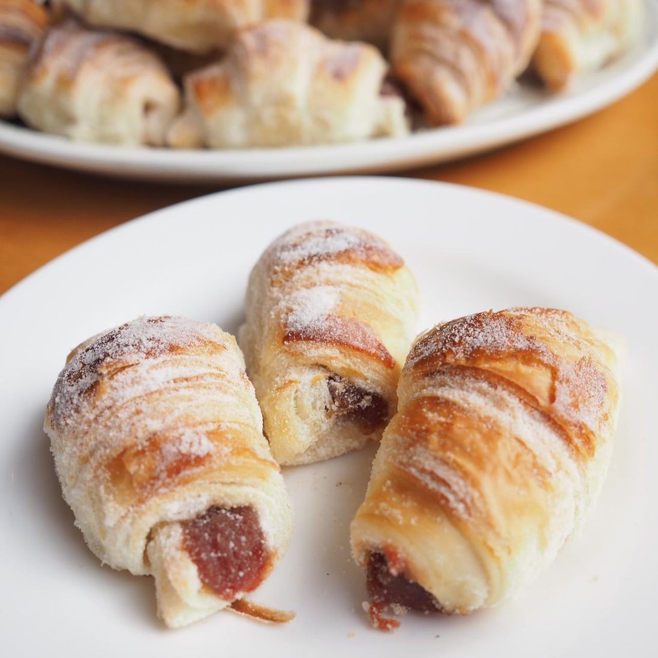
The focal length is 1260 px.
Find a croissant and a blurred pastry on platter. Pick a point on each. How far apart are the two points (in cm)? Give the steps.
Croissant: at (485, 461), depth ≈ 23.5 cm
Blurred pastry on platter: at (288, 92), depth ≈ 37.7 cm
Offset across the image ≈ 10.3 cm
Depth offset = 37.7 - 23.5 = 14.2 cm
Straight-line distance = √(offset across the image² + depth offset²) = √(10.3² + 14.2²) = 17.5 cm
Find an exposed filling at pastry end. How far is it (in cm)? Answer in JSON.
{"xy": [227, 550], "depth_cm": 24.2}
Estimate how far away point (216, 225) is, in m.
0.34
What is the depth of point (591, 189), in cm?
39.9
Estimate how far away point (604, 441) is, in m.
0.25
